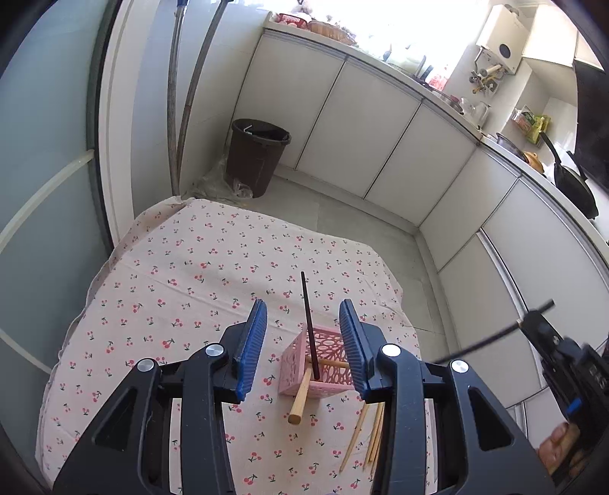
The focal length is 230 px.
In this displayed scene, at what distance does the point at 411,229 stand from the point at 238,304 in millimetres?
1252

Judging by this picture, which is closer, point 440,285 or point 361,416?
point 361,416

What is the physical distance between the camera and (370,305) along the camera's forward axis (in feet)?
1.49

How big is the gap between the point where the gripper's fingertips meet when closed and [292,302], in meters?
0.27

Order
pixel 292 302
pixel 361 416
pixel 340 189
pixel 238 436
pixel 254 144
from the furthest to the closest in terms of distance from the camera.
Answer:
pixel 340 189 → pixel 254 144 → pixel 292 302 → pixel 361 416 → pixel 238 436

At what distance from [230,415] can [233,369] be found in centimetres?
25.0

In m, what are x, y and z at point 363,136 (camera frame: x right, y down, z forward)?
(0.281, -0.533, 1.005)

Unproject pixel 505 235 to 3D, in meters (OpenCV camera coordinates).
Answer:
(0.786, -0.054, 0.667)

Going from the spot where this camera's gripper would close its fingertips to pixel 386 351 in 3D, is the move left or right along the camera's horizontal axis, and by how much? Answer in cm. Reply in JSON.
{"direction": "right", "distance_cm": 3.1}

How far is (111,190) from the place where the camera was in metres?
0.27

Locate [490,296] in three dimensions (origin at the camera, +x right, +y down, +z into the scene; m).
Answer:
(0.701, 0.179, 0.666)

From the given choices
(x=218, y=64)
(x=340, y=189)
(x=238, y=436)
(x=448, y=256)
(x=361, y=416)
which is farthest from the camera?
(x=340, y=189)

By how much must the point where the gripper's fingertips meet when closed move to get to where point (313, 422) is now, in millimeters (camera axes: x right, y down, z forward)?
(13, 210, 134)

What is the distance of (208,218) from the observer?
46.4cm

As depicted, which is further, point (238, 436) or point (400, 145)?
point (400, 145)

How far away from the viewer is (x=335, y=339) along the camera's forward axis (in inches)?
11.01

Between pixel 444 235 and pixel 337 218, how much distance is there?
0.57m

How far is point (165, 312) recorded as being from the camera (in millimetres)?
296

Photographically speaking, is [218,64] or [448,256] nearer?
[218,64]

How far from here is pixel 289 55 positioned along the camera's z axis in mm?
771

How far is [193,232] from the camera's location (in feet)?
1.39

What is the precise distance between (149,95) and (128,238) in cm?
32.1

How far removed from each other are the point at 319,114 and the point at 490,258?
3.189ft

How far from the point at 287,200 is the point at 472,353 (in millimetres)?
1052

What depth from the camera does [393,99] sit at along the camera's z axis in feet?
2.81

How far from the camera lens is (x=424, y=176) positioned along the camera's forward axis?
1.09m

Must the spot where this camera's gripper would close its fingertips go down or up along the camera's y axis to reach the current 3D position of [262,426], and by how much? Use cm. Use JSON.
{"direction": "down", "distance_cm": 19.8}
